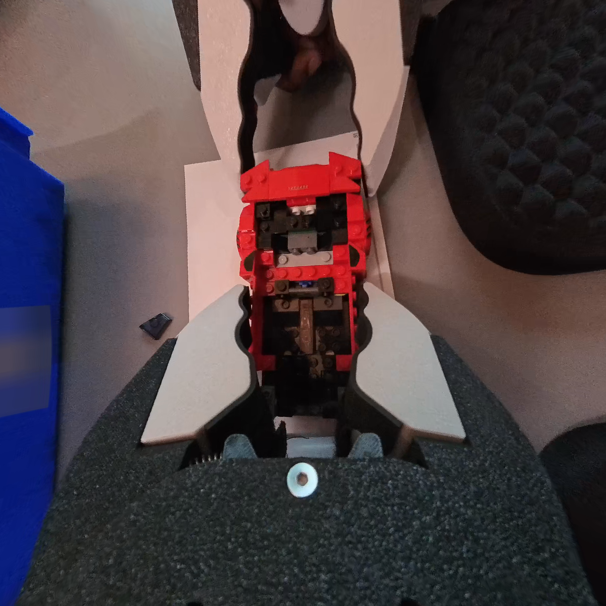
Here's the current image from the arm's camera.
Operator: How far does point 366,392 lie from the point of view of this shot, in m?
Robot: Roughly 0.071 m.
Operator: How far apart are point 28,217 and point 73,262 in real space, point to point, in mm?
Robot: I'd say 36 mm.
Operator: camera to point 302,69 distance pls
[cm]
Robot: Maybe 15.5 cm.
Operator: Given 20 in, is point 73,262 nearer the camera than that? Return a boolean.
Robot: true
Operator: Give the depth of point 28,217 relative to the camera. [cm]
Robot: It's 16.2 cm away.
